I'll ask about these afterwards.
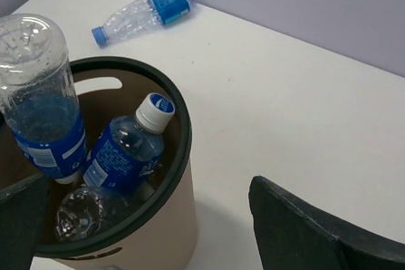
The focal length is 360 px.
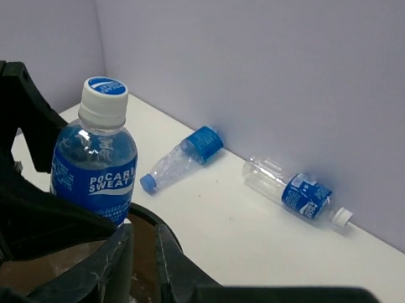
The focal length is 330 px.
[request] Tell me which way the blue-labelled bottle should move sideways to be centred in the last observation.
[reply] Right.
